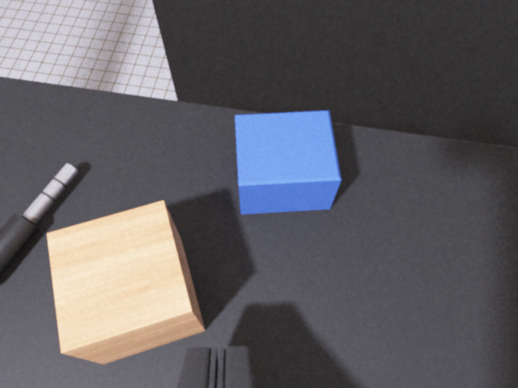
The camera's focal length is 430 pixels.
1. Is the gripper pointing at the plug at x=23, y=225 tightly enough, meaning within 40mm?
No
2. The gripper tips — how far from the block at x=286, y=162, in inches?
About 3.0in
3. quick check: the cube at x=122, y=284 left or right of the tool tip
Left
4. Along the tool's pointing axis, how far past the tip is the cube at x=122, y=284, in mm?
About 14mm
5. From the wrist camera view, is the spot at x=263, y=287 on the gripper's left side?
No
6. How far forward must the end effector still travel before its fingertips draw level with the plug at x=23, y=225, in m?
About 0.056m
